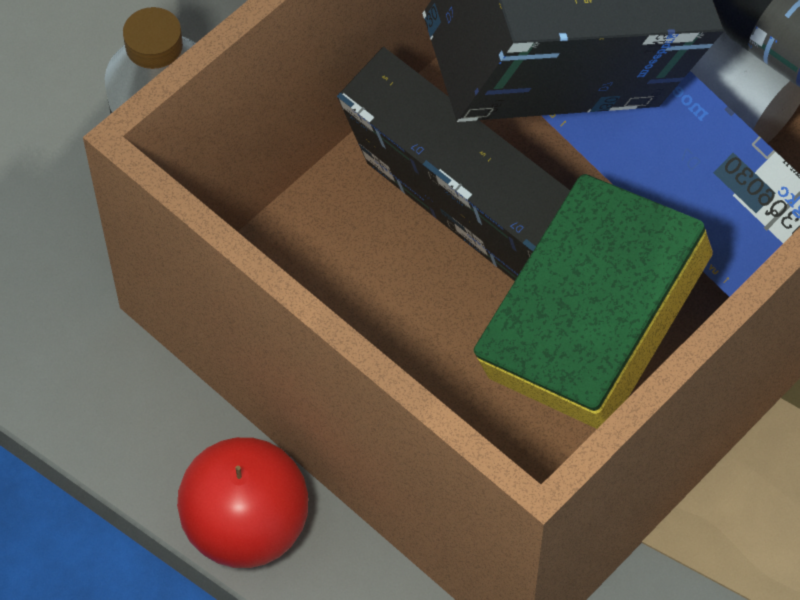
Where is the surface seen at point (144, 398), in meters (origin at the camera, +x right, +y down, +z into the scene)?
(-0.138, 0.053, 1.260)

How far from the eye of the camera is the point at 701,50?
1.161 metres

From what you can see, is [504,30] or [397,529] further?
[397,529]

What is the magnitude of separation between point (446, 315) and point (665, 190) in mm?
143

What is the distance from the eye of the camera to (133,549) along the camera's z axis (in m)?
2.060

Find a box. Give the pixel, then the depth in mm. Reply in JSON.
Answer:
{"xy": [565, 53], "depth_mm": 1123}

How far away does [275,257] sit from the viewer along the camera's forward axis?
4.265 feet

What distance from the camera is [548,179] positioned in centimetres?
120.9

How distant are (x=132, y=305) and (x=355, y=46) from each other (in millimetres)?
186

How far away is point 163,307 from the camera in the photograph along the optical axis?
1229 mm

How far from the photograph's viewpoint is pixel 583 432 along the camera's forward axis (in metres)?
1.246

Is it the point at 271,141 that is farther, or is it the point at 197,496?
the point at 271,141

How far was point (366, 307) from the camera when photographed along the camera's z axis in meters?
1.284

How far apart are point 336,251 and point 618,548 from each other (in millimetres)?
242

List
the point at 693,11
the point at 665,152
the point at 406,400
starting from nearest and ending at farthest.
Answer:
the point at 406,400 → the point at 693,11 → the point at 665,152

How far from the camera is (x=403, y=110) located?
1.235 meters

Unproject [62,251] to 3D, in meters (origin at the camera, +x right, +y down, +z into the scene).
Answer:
(-0.188, -0.027, 1.306)

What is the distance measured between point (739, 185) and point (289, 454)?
0.905ft
